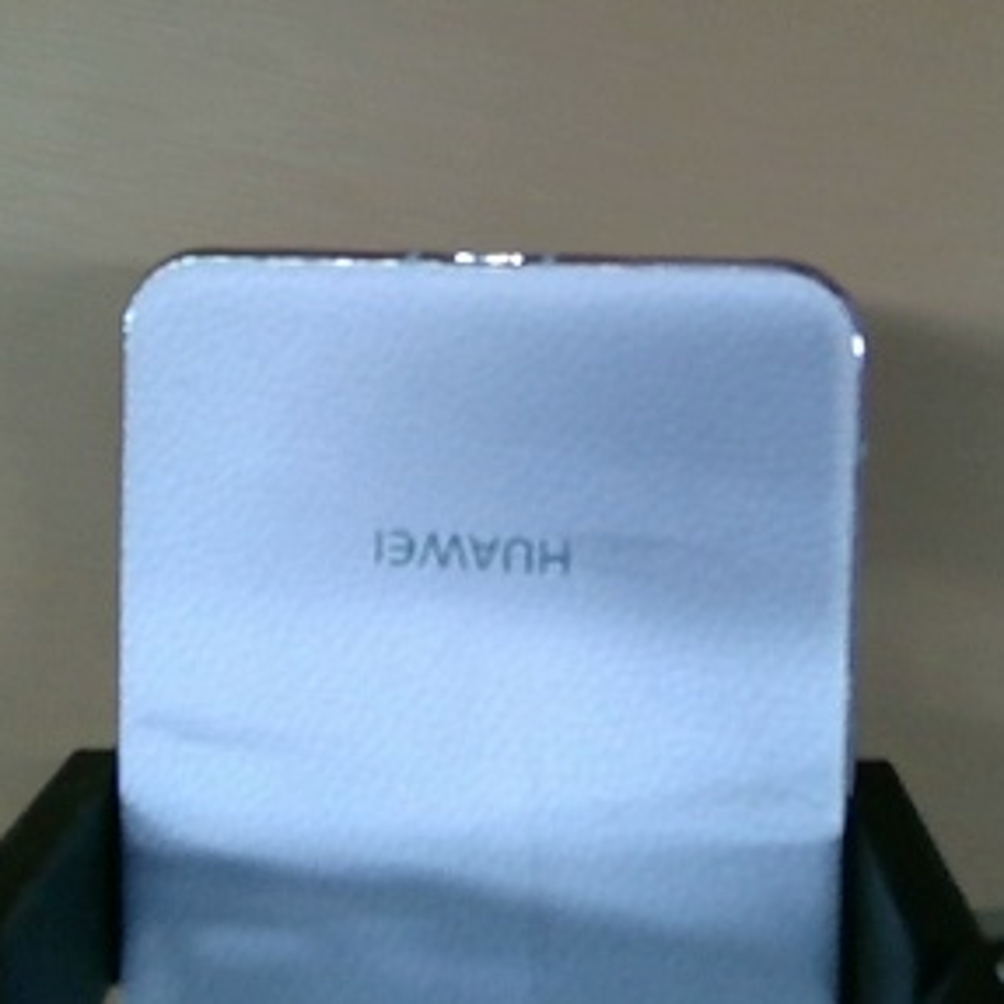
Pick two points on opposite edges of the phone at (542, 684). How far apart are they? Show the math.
Real span ≈ 7.2 cm
Endpoints: (121, 673), (852, 693)
Apparent span = √((852 - 121)² + (693 - 673)²) = 731 px
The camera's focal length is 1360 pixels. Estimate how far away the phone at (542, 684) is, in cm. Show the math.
Depth = focal length · real span / apparent span = 1360 · 7.2 / 731 = 13.4 cm
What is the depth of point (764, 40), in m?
0.176
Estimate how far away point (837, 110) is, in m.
0.177
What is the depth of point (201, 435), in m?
0.134
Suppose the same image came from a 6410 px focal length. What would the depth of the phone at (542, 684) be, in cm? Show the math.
Depth = focal length · real span / apparent span = 6410 · 7.2 / 731 = 63.1 cm
